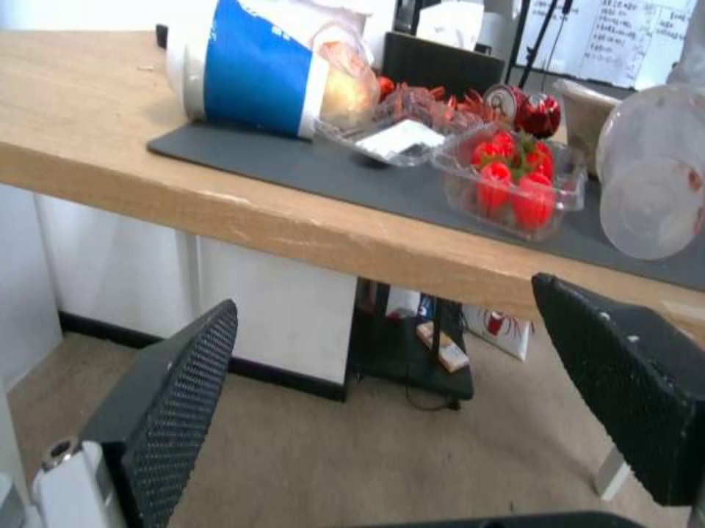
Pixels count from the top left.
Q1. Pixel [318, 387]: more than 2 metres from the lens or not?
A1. no

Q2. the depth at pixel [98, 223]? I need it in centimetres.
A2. about 95.9 centimetres

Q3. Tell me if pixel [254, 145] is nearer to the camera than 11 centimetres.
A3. no

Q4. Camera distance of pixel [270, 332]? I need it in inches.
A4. about 40.6 inches

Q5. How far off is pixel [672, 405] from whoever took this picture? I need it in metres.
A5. about 0.066 metres

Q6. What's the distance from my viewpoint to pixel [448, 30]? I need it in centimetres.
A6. about 66.7 centimetres

